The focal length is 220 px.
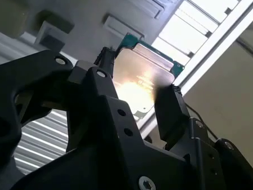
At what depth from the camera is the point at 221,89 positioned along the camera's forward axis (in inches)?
52.23

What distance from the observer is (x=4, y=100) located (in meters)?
0.072

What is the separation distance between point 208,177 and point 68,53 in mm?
297

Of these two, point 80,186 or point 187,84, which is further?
point 187,84

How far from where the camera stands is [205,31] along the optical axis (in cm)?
32.0

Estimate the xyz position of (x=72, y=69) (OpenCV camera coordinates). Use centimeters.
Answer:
(-2.6, -1.2, 10.8)

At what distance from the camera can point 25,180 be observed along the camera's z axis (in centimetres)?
5.9

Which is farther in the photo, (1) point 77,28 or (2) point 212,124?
(2) point 212,124

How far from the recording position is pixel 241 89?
1.322m

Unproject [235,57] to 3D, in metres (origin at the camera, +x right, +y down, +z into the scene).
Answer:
(0.604, -0.209, 1.206)

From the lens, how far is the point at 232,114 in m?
1.432

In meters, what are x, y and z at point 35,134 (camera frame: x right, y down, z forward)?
(-0.177, 0.077, 0.439)

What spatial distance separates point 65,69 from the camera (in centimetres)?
10.4

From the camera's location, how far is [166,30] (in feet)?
1.048

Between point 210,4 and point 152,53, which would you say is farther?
point 210,4

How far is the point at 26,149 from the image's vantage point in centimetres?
46.3

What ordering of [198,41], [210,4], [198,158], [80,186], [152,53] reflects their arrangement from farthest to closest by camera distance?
[198,41] → [210,4] → [152,53] → [198,158] → [80,186]

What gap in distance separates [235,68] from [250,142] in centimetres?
63.6

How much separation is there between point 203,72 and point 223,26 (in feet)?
0.253

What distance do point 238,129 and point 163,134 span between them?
1572mm

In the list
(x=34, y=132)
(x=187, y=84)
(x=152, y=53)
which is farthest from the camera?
(x=34, y=132)

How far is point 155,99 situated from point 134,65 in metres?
0.028

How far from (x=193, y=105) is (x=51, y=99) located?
139.0 cm
